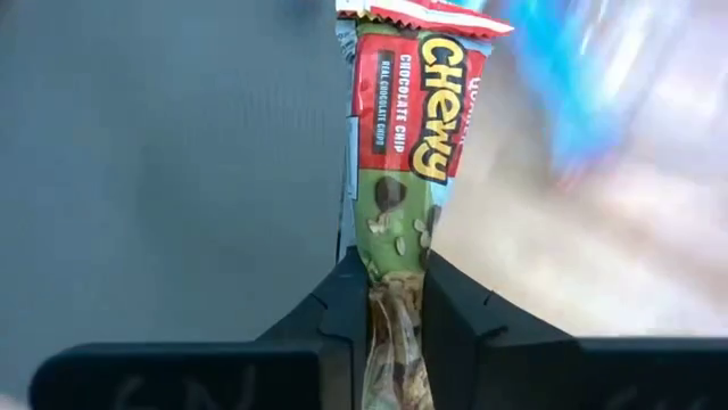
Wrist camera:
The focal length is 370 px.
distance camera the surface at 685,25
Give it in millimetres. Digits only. 218
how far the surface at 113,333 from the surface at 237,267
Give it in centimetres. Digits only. 8.7
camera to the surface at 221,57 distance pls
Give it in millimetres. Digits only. 246
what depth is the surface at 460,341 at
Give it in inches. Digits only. 2.6
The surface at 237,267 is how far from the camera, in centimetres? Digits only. 22.1
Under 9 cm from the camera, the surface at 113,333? no
